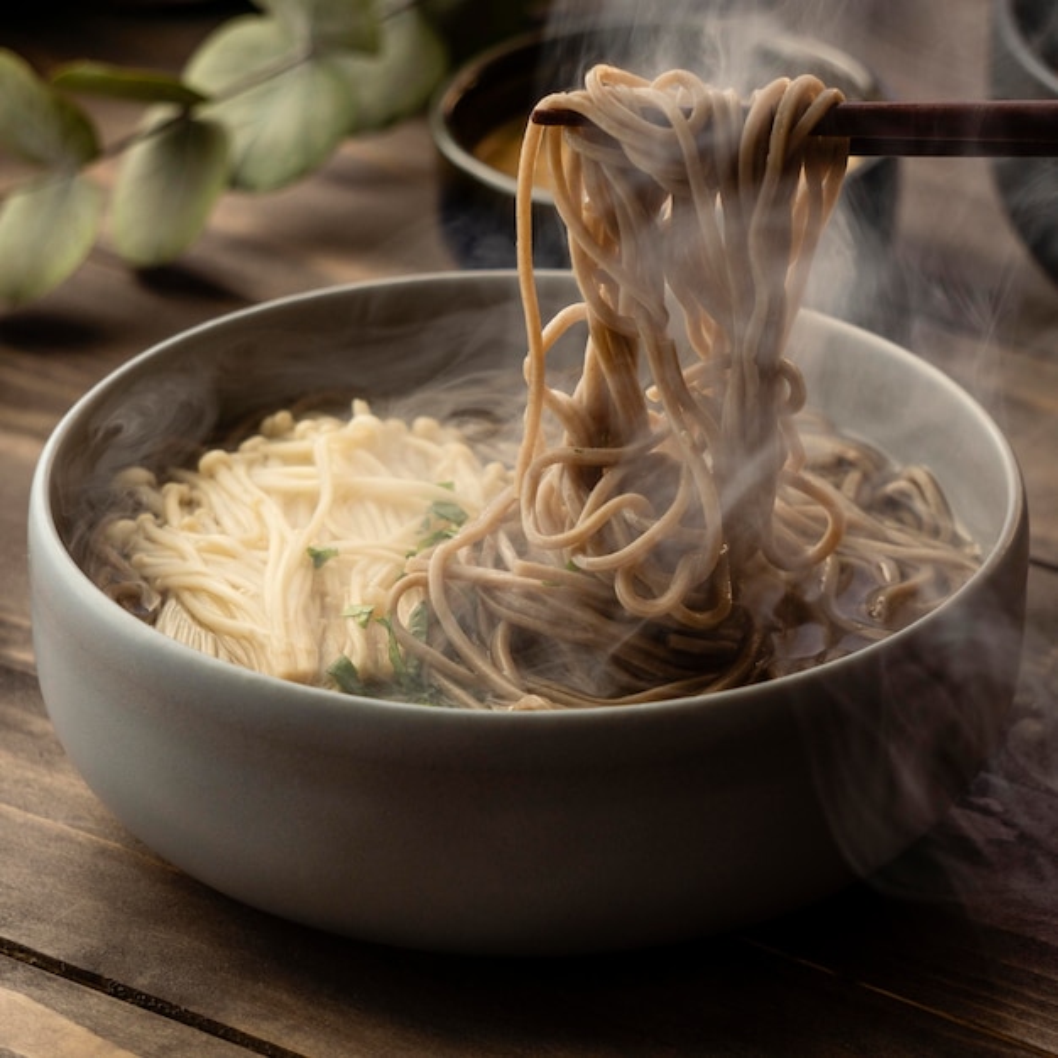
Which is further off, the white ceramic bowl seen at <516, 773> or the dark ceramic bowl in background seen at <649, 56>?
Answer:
the dark ceramic bowl in background
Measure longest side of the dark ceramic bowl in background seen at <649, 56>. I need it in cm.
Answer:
12.8 cm
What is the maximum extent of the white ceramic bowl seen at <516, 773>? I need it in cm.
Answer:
16.6 cm
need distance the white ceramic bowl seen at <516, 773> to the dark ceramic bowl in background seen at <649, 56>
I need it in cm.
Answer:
31.6 cm
